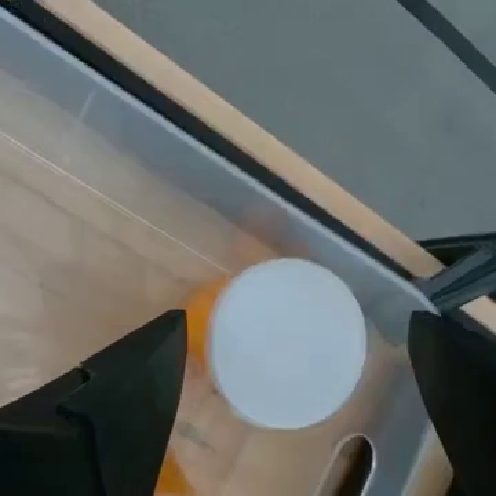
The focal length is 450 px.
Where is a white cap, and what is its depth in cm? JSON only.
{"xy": [287, 323], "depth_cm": 11.8}
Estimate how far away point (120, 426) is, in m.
0.067
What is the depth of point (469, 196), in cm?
101.0
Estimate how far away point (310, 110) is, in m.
0.890
